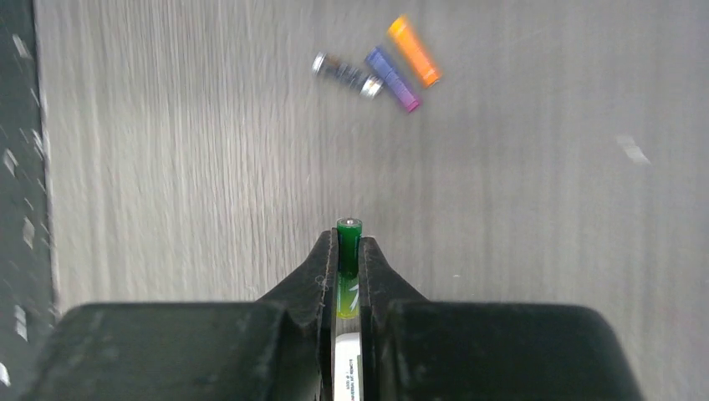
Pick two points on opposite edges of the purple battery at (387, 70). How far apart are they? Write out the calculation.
Actual size ≈ 4.3 cm
Edge pixels: (371, 51), (417, 106)
Apparent size = √((417 − 371)² + (106 − 51)²) = 72 px
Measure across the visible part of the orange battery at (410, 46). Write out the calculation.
Actual size ≈ 4.3 cm
Edge pixels: (394, 21), (434, 82)
Apparent size = √((434 − 394)² + (82 − 21)²) = 73 px
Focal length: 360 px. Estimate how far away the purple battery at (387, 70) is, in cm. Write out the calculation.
Depth = focal length × actual size ÷ apparent size = 360 × 4.3 ÷ 72 = 21.5 cm
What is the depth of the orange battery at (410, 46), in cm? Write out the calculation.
Depth = focal length × actual size ÷ apparent size = 360 × 4.3 ÷ 73 = 21.2 cm
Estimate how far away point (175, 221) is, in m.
0.222
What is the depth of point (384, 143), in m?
0.228
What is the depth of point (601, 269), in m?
0.244
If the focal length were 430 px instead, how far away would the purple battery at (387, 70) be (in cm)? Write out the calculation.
Depth = focal length × actual size ÷ apparent size = 430 × 4.3 ÷ 72 = 25.7 cm
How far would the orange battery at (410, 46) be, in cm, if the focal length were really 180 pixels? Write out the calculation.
Depth = focal length × actual size ÷ apparent size = 180 × 4.3 ÷ 73 = 10.6 cm
